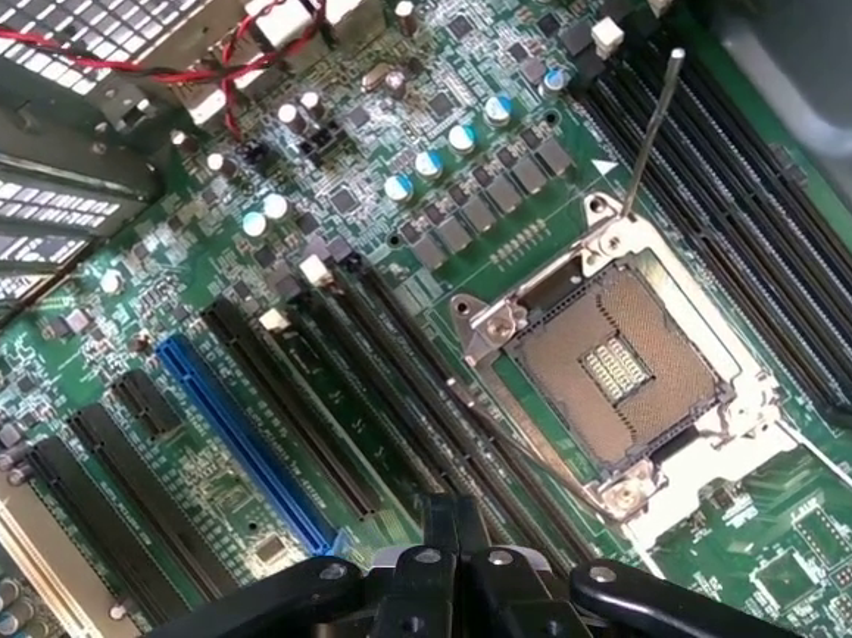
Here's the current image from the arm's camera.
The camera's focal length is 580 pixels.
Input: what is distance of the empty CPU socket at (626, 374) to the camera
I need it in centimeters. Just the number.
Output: 19.6
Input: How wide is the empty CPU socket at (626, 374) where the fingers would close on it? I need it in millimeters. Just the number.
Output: 48
